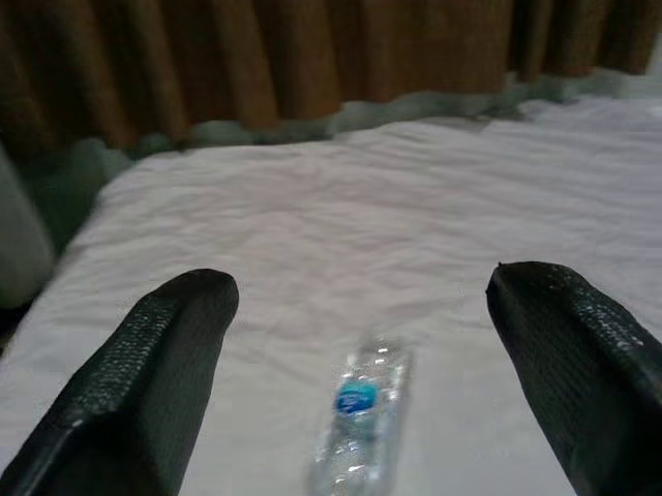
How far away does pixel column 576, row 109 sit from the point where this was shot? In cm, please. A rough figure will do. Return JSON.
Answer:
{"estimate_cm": 105}
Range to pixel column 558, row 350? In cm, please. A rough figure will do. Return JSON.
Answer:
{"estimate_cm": 7}
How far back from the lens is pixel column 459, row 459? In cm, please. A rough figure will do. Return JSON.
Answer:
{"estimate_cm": 36}
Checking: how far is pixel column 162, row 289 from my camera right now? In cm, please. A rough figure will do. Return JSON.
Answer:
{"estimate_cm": 8}
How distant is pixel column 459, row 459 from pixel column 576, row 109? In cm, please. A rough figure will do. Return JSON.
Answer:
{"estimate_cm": 102}
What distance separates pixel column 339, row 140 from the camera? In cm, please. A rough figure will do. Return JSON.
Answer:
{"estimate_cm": 100}
